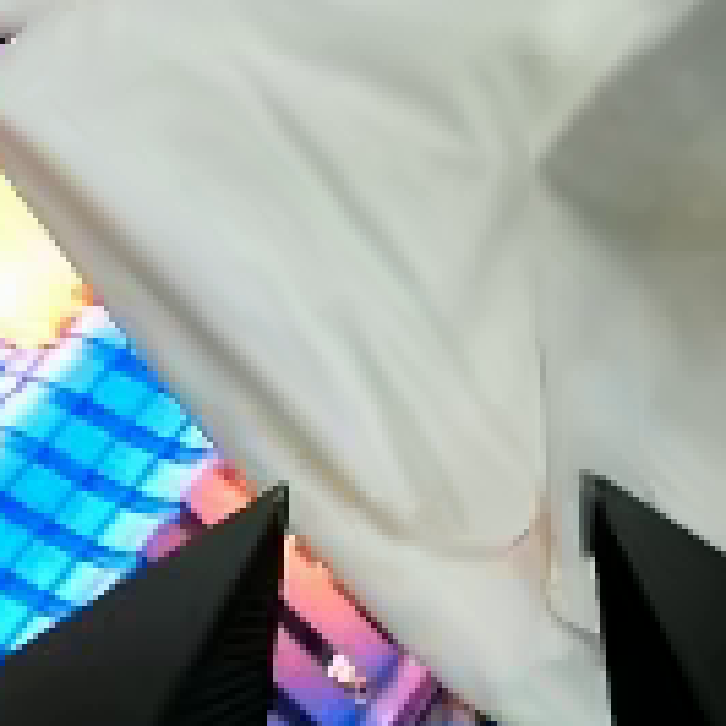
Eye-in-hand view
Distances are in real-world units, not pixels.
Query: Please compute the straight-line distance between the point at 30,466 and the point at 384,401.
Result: About 4.1 in.
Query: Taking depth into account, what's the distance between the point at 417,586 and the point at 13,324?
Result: About 5.6 in.
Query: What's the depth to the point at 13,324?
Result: About 15.1 in.
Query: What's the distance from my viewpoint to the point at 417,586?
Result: About 15.5 in.
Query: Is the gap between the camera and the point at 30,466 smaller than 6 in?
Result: No.
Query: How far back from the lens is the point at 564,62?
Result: About 15.9 in.
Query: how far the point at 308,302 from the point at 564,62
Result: About 4.5 in.
